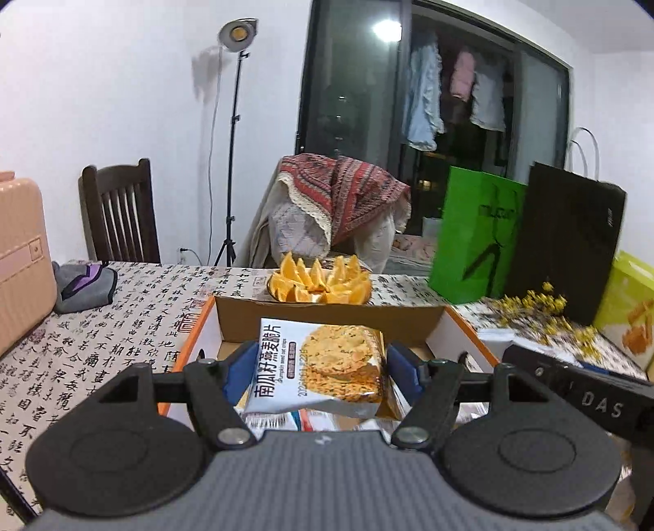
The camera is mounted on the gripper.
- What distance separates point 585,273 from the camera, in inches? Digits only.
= 19.2
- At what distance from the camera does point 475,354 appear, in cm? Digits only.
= 32.6
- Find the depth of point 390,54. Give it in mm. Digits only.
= 1662
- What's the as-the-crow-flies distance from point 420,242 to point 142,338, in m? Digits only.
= 3.326
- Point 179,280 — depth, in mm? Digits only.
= 559
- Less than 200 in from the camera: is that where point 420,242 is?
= Yes
